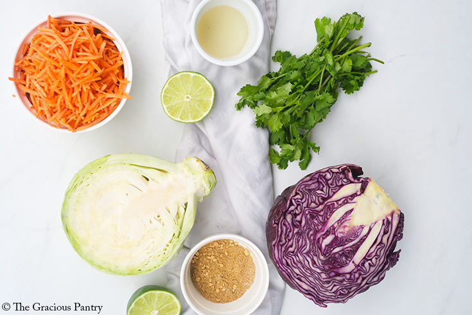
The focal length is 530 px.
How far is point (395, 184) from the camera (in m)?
0.56
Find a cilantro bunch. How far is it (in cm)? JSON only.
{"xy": [307, 88], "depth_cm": 51.5}
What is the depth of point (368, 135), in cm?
55.5
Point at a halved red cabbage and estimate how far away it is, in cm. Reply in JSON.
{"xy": [334, 234], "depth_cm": 48.0}
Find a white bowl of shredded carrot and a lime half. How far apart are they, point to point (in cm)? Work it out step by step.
White bowl of shredded carrot: pixel (72, 72), depth ≈ 48.8 cm
Lime half: pixel (187, 97), depth ≈ 52.8 cm
Offset in the image plane ≈ 10.3 cm
Depth offset = 52.8 − 48.8 = 4.0 cm
Total distance = √(offset in the image plane² + depth offset²) = √(10.3² + 4.0²) = 11.0 cm
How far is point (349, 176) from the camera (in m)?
0.49
